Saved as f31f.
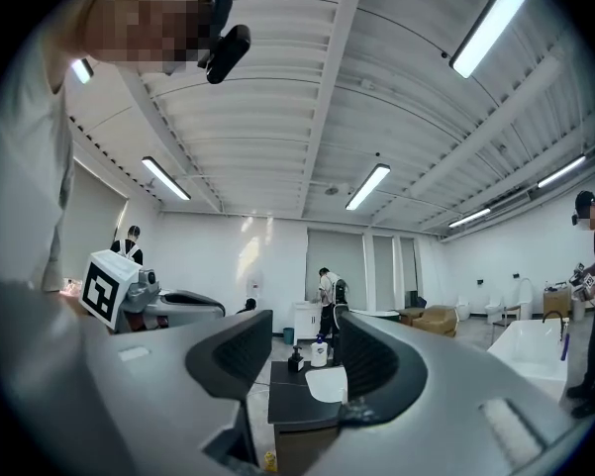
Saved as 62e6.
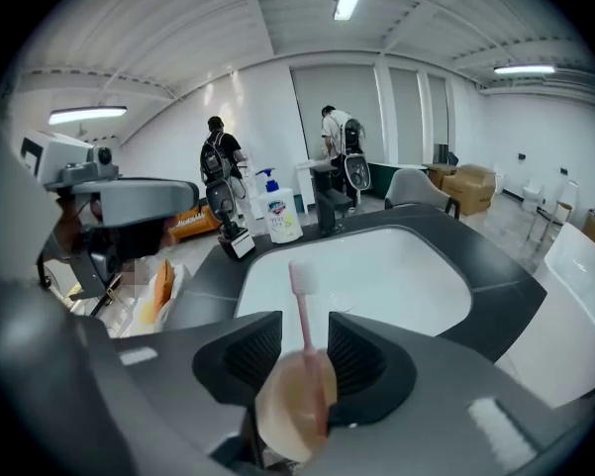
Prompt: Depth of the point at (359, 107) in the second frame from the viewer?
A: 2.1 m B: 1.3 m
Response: A

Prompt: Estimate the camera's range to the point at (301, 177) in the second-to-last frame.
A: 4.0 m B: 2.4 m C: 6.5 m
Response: B

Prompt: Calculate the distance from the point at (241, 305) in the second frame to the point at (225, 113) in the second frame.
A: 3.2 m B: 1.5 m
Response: A

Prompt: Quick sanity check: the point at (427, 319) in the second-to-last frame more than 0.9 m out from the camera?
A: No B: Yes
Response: B

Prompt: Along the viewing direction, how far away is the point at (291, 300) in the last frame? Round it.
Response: 0.3 m

